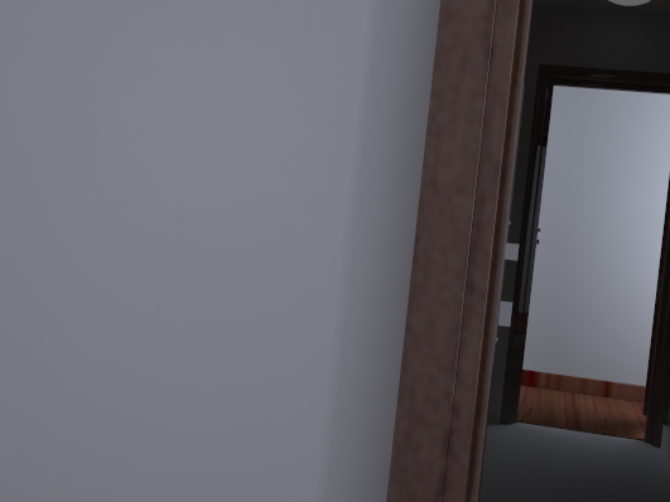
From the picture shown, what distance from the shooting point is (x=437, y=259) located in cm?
118

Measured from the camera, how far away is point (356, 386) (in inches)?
49.2

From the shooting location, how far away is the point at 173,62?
1279 mm

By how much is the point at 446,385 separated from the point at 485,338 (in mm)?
70

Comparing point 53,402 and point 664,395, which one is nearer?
point 53,402

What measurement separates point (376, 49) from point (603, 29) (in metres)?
2.69

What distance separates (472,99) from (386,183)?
5.4 inches

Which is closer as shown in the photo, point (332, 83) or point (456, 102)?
point (456, 102)

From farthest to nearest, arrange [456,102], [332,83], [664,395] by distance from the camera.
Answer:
[664,395]
[332,83]
[456,102]

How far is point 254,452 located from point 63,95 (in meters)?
0.47

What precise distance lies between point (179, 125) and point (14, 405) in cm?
39

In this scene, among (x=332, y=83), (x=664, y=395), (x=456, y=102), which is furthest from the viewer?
(x=664, y=395)

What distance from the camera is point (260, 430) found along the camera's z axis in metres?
1.27

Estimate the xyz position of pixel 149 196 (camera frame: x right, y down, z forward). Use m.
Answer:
(-0.22, -0.06, 1.29)

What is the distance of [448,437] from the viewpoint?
3.87 feet

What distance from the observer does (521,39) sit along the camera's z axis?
1.19m

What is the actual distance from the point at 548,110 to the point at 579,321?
71 centimetres

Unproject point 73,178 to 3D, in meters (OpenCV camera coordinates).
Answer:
(-0.31, -0.09, 1.30)

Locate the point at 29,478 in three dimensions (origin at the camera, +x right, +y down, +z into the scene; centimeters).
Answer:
(-36, 27, 132)

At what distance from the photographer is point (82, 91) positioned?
4.27ft

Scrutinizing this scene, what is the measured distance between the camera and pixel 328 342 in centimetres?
125

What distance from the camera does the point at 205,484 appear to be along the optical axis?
1282 millimetres

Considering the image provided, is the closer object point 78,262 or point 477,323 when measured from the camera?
point 477,323
